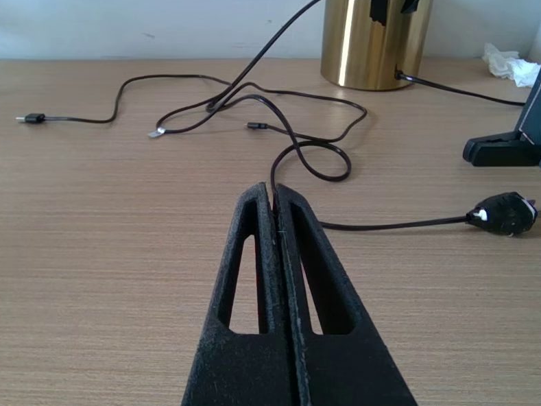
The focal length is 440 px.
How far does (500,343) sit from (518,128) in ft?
0.945

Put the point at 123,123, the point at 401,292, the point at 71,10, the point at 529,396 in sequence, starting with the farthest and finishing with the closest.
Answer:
the point at 71,10 > the point at 123,123 > the point at 401,292 > the point at 529,396

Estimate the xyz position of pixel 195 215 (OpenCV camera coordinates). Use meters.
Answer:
(-0.063, 0.011, 0.367)

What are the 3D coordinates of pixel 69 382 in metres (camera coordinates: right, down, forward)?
(-0.116, 0.103, 0.243)

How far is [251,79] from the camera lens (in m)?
0.588

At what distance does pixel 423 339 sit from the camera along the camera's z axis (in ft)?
0.937

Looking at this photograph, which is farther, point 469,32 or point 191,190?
point 469,32

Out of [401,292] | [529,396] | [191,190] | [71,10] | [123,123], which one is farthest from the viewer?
[71,10]

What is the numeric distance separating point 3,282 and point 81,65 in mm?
414

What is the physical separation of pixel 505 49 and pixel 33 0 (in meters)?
0.669

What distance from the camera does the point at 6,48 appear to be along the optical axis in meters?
0.615

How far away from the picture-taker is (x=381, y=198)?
40.0cm

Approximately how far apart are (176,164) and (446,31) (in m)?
0.461

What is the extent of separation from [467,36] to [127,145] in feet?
1.680

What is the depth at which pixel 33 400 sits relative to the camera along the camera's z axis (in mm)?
232

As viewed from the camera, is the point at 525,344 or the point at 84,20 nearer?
the point at 525,344

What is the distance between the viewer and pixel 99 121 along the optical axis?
473 mm

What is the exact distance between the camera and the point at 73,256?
1.057 feet

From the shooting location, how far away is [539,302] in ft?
1.038

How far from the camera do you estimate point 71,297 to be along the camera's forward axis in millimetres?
291

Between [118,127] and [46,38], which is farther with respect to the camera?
[46,38]

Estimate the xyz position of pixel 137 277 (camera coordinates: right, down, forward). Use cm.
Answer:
(-9.6, 5.3, 30.9)

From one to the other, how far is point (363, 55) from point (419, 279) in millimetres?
318
